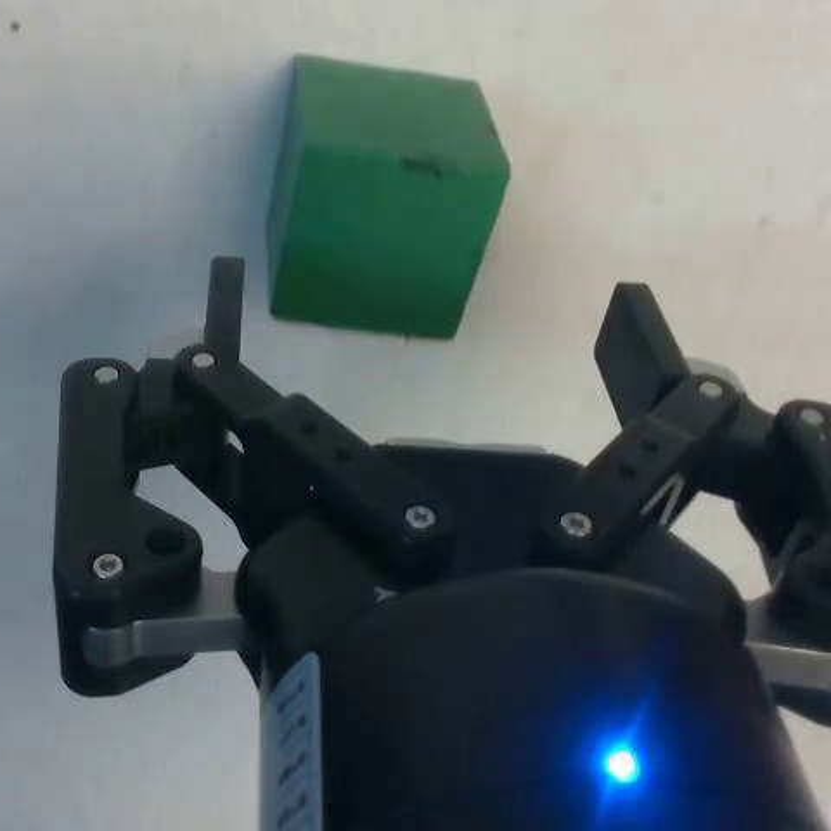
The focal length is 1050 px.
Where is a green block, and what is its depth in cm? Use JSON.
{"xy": [381, 193], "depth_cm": 24.8}
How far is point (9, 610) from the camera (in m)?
0.425
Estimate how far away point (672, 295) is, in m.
0.329
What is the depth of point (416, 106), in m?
0.264
